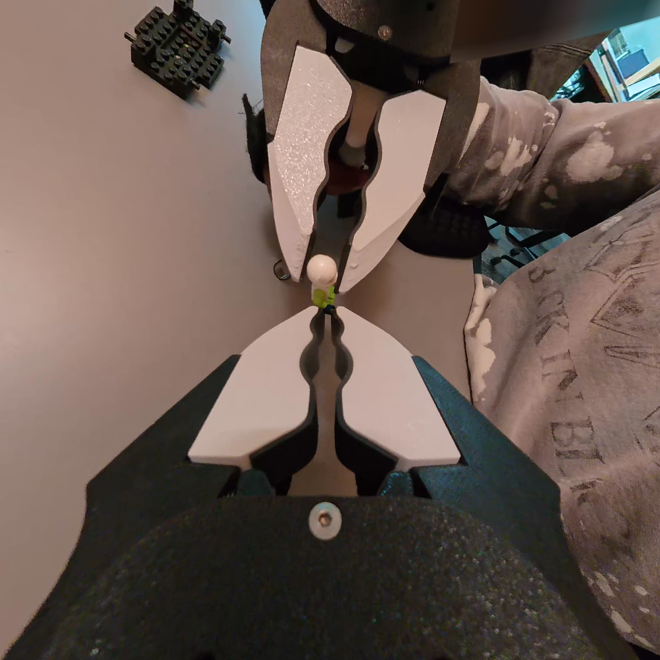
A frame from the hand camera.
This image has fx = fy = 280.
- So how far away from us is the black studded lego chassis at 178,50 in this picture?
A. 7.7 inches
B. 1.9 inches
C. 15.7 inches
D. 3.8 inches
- A
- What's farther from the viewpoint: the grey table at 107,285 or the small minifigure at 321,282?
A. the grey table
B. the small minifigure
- A
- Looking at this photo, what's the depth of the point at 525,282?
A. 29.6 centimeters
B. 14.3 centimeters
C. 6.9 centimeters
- A
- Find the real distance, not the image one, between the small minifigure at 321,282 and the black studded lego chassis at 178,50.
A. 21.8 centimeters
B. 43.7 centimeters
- A
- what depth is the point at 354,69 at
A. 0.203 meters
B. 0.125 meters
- B
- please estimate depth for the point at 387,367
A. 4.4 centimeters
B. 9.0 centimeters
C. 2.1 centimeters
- B
